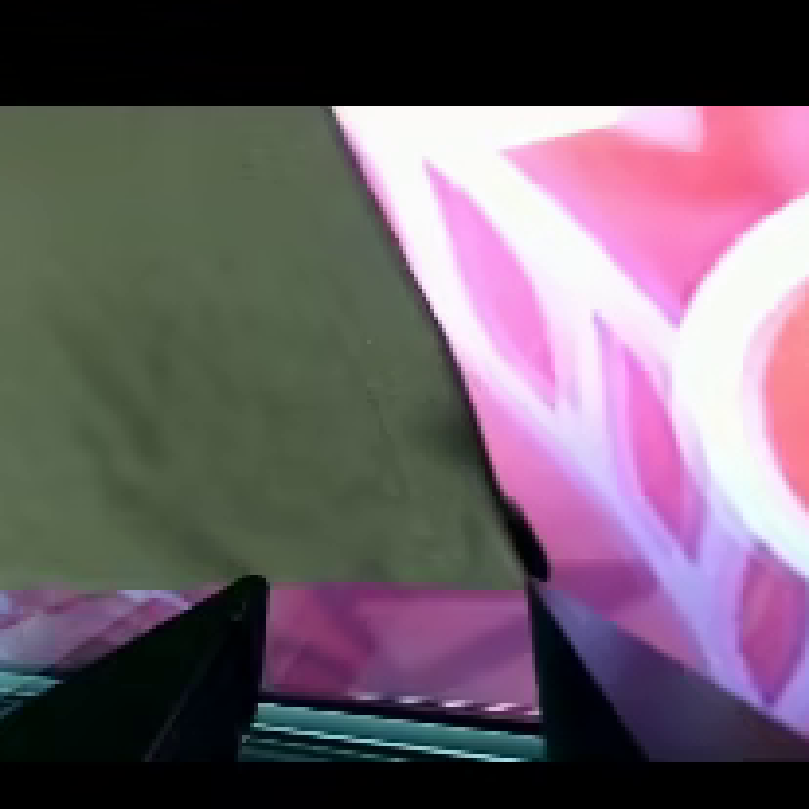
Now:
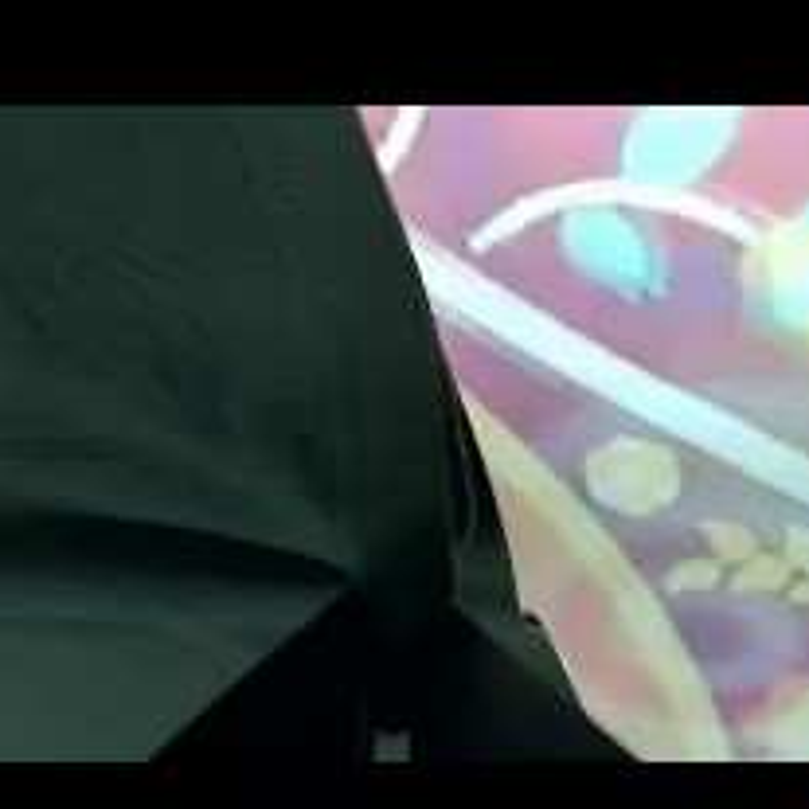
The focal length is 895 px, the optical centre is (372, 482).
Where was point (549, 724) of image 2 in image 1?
on the gripper
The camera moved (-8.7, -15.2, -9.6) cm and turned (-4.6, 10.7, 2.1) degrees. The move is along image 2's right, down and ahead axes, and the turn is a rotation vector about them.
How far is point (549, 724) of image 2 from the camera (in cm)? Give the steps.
Same point in image 1: it moves with the camera, so can't triangulate
Estimated depth ≈ 10.7 cm
